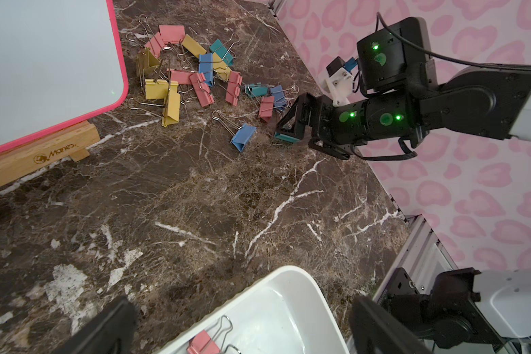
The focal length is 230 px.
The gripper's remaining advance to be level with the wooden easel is 11.8 cm.
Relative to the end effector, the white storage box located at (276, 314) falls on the right.
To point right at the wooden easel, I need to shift 20.6 cm to the left and 0.1 cm up.
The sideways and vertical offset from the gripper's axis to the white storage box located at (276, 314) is 4.7 cm to the right and 21.4 cm down.
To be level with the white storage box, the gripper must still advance 14.1 cm.
